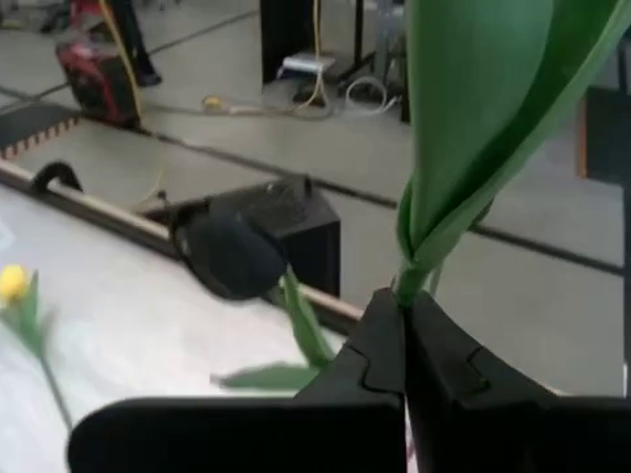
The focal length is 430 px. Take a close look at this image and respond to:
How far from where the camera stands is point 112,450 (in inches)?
1.45

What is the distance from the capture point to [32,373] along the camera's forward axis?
1.594 ft

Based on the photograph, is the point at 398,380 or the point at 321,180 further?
the point at 321,180

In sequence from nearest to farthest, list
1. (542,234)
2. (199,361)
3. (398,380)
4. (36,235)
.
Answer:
(398,380) < (199,361) < (36,235) < (542,234)

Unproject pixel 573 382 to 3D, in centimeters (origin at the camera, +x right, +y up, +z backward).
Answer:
(92.8, -52.8, -142.5)

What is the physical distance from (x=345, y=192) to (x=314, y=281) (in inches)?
45.57

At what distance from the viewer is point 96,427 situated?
3.6 centimetres

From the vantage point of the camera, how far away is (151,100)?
3.179 m

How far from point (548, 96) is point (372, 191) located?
2248 mm

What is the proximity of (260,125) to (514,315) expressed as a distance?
2006 millimetres

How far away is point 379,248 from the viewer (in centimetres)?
195.5

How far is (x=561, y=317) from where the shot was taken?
65.03 inches

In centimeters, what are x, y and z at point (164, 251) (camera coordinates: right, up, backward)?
(-20.8, -2.1, -61.6)

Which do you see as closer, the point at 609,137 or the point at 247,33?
the point at 609,137

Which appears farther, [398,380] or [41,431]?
[41,431]

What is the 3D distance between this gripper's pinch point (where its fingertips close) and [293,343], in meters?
0.408

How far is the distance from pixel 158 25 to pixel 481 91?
522.8cm

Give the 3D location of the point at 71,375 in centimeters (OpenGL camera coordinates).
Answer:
(-26.0, -14.9, -48.1)

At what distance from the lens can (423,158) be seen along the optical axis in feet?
0.279

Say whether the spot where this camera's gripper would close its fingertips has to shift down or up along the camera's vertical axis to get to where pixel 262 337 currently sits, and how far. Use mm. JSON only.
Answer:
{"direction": "down", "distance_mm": 99}

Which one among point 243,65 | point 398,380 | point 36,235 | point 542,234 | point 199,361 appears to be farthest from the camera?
point 243,65

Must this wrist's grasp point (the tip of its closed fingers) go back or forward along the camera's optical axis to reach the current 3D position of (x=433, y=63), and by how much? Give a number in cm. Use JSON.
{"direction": "back", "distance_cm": 3.2}

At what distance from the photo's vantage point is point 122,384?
469mm

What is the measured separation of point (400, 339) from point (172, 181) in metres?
2.459

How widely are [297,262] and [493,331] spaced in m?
0.933

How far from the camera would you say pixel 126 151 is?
2.625m

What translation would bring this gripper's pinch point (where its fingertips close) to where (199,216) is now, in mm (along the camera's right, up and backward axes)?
(-64, 27, -54)
